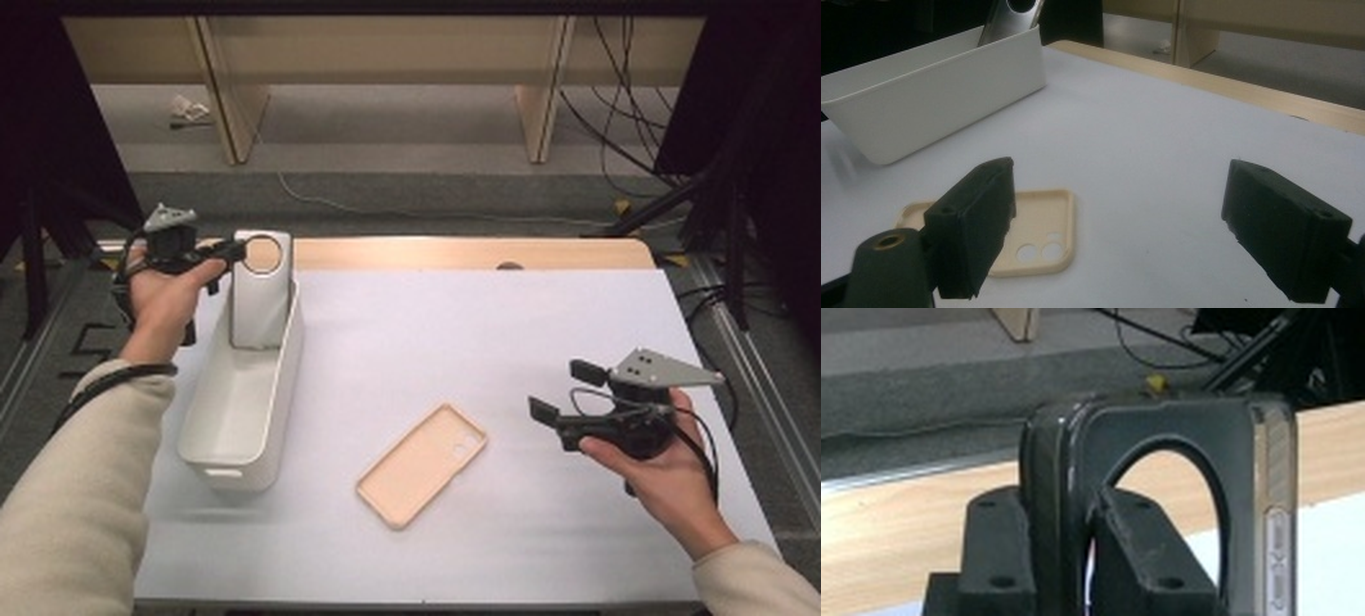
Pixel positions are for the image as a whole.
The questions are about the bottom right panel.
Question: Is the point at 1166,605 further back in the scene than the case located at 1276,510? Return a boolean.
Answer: false

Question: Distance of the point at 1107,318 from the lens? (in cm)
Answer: 200.1 cm

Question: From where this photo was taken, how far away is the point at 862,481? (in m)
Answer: 1.258 m

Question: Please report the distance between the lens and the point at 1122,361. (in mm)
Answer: 1813 mm

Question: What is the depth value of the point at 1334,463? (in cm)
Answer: 45.4 cm

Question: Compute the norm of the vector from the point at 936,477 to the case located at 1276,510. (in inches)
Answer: 10.5 in

